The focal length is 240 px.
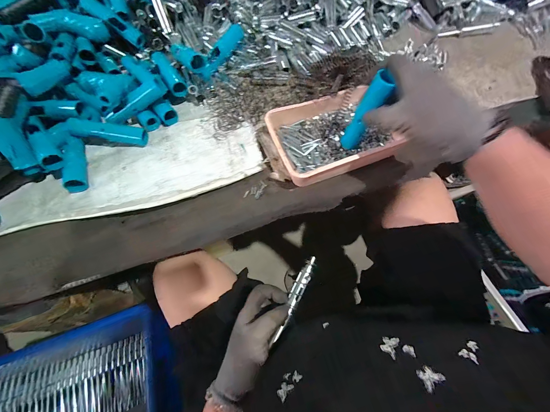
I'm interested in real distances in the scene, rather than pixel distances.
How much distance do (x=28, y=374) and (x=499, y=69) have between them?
3.856ft

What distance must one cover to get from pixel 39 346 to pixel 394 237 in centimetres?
78.0

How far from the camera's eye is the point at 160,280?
40.2 centimetres

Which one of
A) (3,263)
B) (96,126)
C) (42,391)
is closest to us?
(3,263)

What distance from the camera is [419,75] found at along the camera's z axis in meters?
0.261

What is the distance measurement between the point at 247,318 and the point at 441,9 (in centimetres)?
79.2

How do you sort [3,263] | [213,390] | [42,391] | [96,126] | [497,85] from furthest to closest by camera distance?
[42,391]
[497,85]
[96,126]
[3,263]
[213,390]

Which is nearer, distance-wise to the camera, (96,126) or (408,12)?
(96,126)

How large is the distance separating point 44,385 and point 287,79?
0.828 metres

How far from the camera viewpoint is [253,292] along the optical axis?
350 millimetres

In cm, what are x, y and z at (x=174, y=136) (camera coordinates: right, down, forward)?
(-18.5, -12.7, 43.6)

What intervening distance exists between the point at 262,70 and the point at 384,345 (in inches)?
19.45

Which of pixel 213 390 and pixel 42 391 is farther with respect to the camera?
pixel 42 391

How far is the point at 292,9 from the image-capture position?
1.727ft

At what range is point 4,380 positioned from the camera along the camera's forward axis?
1.644ft

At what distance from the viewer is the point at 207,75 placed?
47.9cm

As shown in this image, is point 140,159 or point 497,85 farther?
point 497,85

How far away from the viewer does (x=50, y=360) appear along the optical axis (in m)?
0.521

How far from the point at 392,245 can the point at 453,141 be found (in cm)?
24.1

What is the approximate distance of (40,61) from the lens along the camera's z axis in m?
0.416

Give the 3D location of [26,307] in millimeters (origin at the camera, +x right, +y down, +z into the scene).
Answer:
(-412, 168, 391)

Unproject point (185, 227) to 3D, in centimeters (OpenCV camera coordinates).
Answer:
(-13.2, 3.2, 34.9)

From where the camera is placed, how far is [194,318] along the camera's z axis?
365 millimetres
